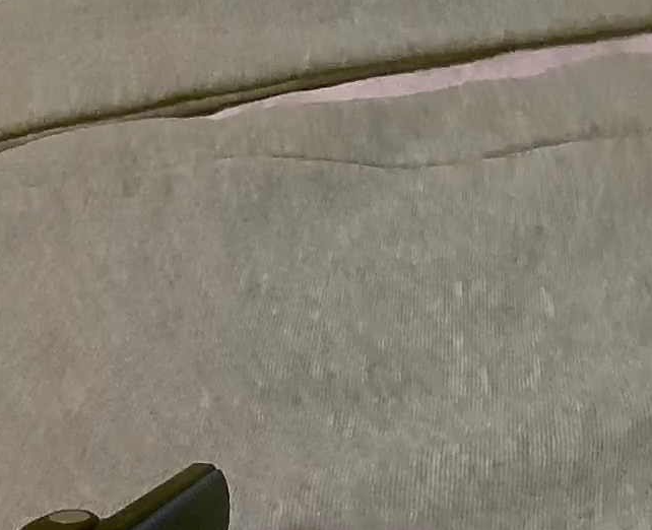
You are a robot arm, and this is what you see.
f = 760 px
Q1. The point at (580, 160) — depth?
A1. Around 25.5 centimetres

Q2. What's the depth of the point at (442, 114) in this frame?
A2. Around 29.0 centimetres

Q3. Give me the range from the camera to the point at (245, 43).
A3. Around 35.8 centimetres

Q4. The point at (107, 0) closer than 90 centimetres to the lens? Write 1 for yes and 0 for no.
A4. 1

